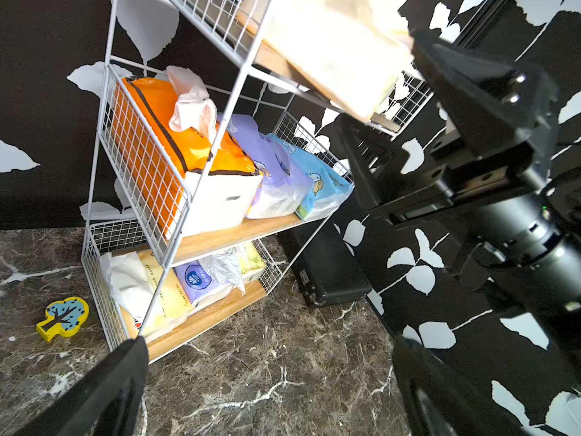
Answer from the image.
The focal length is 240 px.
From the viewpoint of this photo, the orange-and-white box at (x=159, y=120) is 207 mm away.
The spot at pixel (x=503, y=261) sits 185 mm from the camera.
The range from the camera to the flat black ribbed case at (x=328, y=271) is 650 mm.
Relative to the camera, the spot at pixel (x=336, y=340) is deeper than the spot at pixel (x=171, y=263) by 394 mm.
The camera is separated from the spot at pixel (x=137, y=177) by 230 mm.
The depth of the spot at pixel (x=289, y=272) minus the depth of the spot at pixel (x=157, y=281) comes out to 294 mm.
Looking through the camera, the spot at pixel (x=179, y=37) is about 334 mm away.
